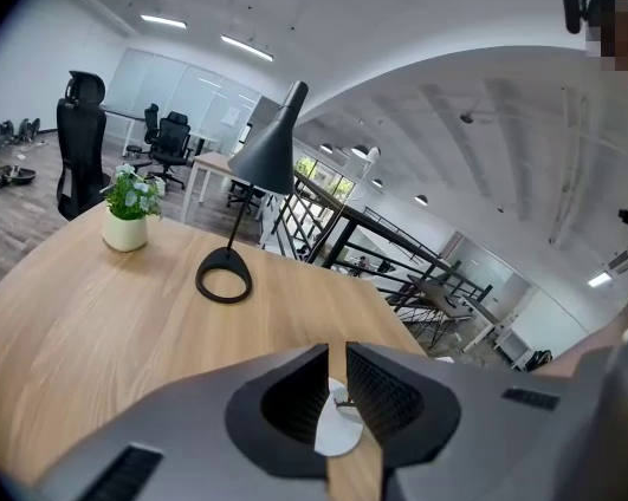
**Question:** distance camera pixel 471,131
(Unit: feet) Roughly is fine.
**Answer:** 7

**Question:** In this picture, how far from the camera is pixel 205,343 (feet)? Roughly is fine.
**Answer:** 1

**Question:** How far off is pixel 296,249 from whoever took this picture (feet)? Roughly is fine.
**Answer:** 6

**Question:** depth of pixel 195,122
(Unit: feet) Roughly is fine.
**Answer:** 12

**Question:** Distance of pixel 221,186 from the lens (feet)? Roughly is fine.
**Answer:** 12

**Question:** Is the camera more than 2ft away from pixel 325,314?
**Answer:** no

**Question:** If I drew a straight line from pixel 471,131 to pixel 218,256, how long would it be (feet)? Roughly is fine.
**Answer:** 13

